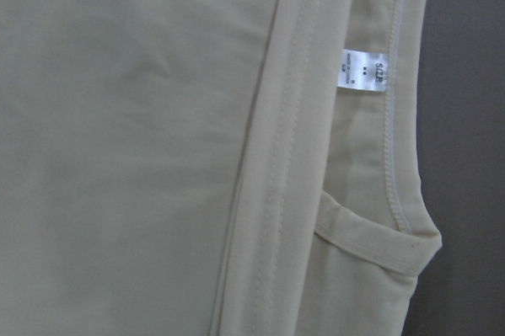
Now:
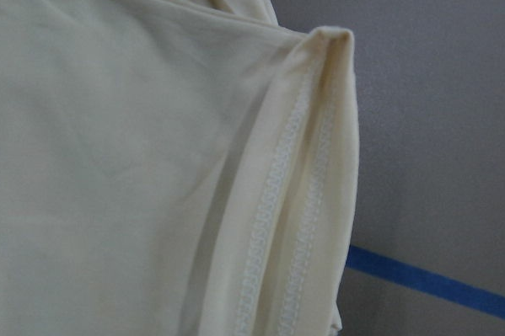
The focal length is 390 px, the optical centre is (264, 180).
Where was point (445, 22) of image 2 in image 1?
out of view
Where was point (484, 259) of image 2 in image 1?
out of view
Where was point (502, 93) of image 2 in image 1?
out of view
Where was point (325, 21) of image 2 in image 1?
out of view
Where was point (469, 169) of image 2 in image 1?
out of view
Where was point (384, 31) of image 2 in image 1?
out of view
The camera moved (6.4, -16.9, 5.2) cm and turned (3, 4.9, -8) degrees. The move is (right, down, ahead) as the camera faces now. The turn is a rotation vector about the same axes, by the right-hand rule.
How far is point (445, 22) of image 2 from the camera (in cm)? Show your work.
Match in image 1: out of view, so can't triangulate
Depth by eye: about 20.6 cm
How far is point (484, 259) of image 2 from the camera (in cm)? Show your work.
Match in image 1: out of view, so can't triangulate
Depth by eye: about 18.2 cm
